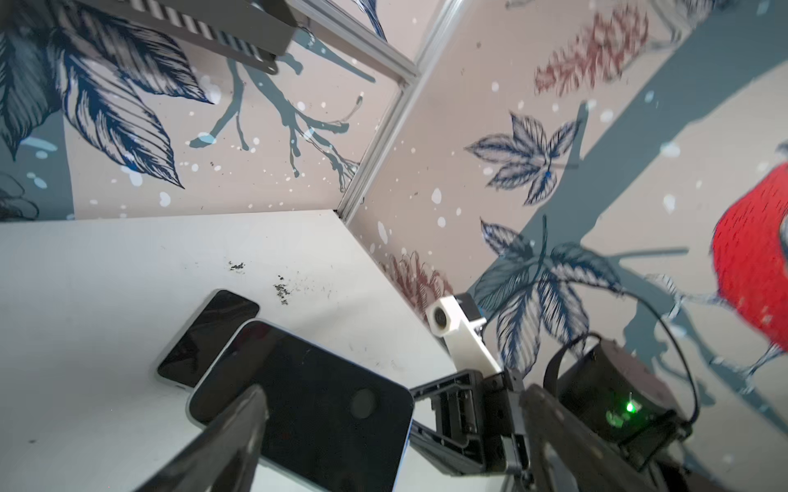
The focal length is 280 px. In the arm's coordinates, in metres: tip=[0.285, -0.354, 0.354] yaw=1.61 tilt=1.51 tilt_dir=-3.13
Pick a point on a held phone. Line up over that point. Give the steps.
Held phone: pixel (209, 336)
Spot straight below the gripper: below the picture
Gap right in the picture ≈ -0.117 m
Gap up in the picture ≈ 0.220 m
Picture right, in the arm's axes = (cos(yaw), sin(yaw)) = (cos(1.61), sin(1.61)) = (-0.039, 0.999)
Picture up, in the arm's axes = (-sin(yaw), cos(yaw)) = (-0.999, -0.039)
Move = gap right × picture right + gap up × picture up = -0.117 × (-0.039, 0.999) + 0.220 × (-0.999, -0.039) = (-0.215, -0.125) m
Target = tip + move = (0.285, -0.354) + (-0.215, -0.125) = (0.070, -0.479) m
Distance to move = √((-0.215)² + (-0.125)²) = 0.249 m
Already lined up (within 0.02 m)? 0.249 ≥ 0.02, so no
